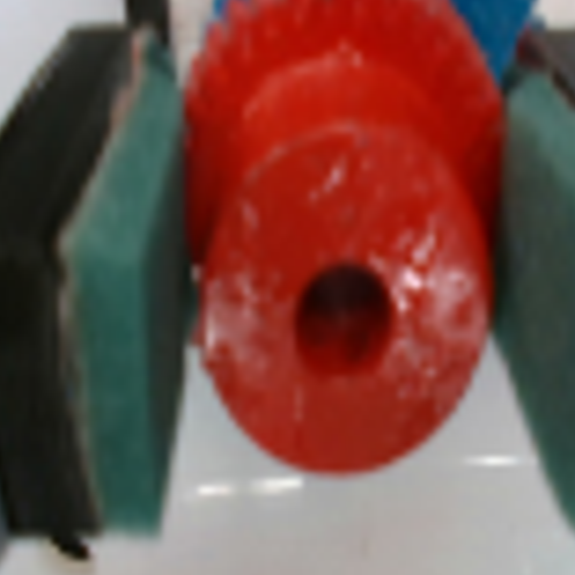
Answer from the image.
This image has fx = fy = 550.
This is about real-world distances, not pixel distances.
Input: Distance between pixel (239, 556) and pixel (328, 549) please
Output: distance from pixel (239, 556) to pixel (328, 549) is roughly 59 millimeters
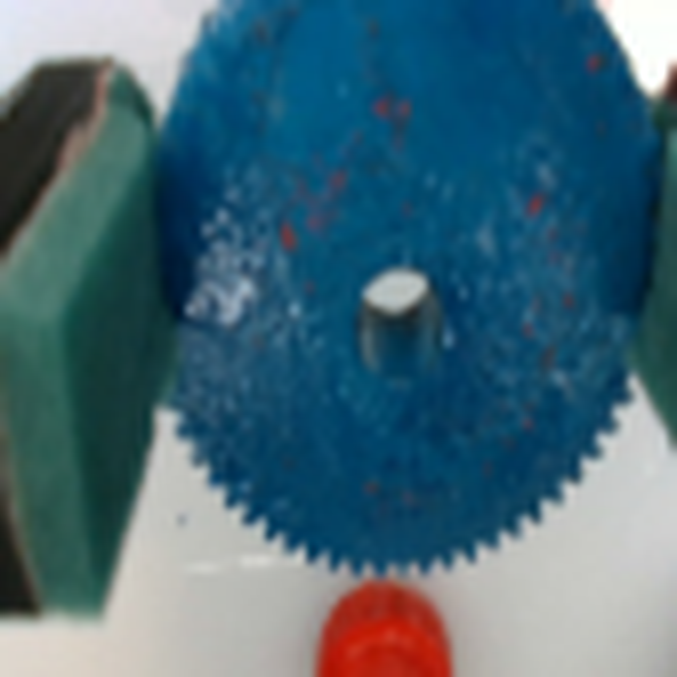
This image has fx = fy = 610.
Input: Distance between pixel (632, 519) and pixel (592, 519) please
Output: distance from pixel (632, 519) to pixel (592, 519) is roughly 29 millimeters
